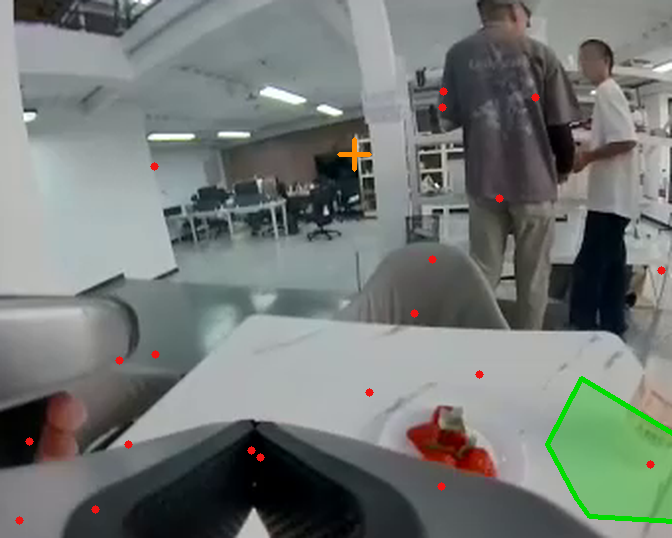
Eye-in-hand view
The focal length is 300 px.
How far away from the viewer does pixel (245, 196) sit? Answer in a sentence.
Looking through the camera, pixel (245, 196) is about 5.79 m away.
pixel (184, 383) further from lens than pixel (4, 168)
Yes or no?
No
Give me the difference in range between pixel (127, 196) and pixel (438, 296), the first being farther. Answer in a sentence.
Taking pixel (438, 296) as the reference, pixel (127, 196) is farther away by 2.83 m.
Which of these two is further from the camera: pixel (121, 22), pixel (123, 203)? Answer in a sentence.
Depth comparison of pixel (121, 22) and pixel (123, 203): the farther is pixel (123, 203).
